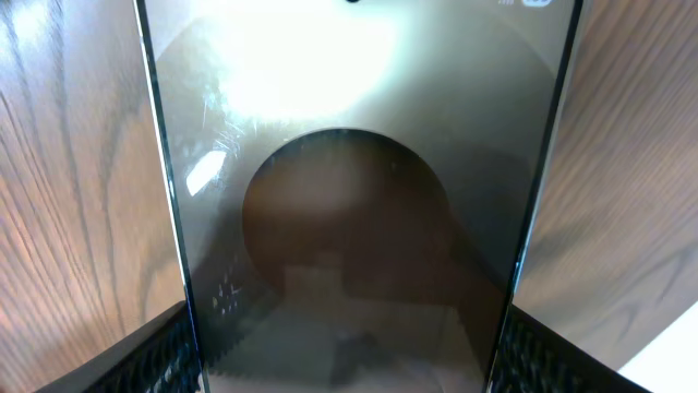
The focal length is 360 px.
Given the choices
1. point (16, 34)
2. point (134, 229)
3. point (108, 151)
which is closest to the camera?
point (16, 34)

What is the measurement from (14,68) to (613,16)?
30.3 centimetres

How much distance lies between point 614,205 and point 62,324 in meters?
0.446

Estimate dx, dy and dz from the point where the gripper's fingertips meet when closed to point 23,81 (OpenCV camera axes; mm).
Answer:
(-153, -88, 70)

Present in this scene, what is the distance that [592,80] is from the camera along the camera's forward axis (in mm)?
214

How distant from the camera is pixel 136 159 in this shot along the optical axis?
0.647 ft

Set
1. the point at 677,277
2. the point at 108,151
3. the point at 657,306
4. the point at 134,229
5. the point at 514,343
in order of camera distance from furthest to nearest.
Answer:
1. the point at 657,306
2. the point at 677,277
3. the point at 134,229
4. the point at 108,151
5. the point at 514,343

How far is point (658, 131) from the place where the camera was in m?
0.248

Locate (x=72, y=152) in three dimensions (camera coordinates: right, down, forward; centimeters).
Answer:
(-15.1, -2.4, 18.9)

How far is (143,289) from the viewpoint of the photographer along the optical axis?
0.259m

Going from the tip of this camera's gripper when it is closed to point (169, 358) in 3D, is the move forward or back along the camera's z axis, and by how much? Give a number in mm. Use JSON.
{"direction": "back", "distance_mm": 19}

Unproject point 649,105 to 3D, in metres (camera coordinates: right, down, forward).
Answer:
(0.198, -0.061, 0.233)

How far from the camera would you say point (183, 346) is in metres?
0.081

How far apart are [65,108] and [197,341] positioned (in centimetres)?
15.8

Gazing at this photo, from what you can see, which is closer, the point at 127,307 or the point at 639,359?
the point at 127,307

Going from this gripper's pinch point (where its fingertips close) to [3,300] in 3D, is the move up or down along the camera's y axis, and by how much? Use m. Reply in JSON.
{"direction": "down", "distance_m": 0.037}

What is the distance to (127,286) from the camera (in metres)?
0.254

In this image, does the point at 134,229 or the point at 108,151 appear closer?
the point at 108,151

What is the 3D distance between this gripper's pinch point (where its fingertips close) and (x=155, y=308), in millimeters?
240

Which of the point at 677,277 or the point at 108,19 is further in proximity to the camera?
the point at 677,277

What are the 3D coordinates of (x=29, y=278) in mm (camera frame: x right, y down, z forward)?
(-216, 55, 235)

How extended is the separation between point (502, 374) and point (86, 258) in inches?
10.17

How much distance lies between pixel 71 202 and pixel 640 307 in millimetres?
556

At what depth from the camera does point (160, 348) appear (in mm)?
72

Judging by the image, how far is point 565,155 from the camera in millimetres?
247

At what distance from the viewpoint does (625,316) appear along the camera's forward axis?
0.417 m
